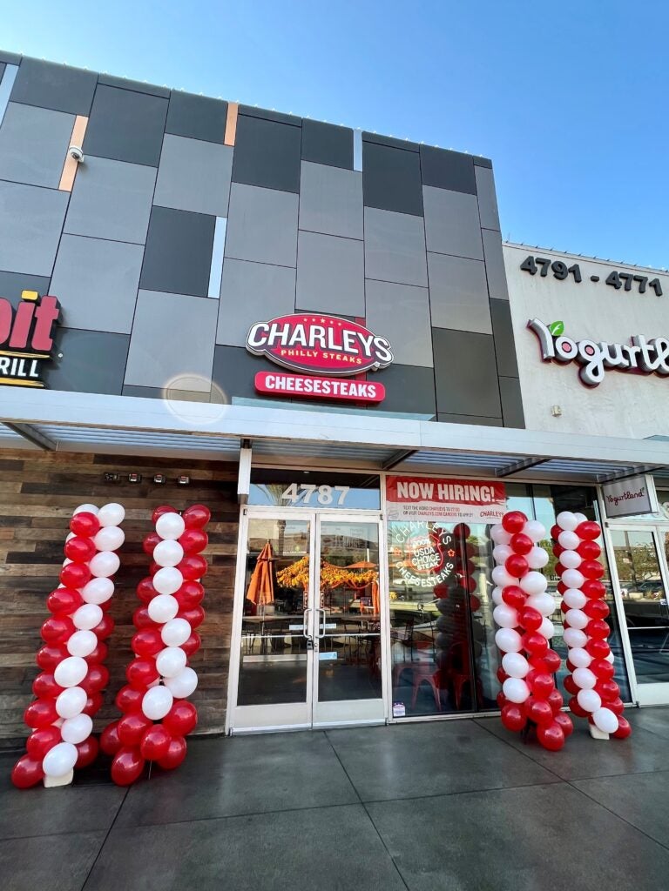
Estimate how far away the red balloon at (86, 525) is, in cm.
406.6
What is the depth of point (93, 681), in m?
3.922
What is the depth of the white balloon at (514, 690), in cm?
441.4
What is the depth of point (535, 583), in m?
4.645
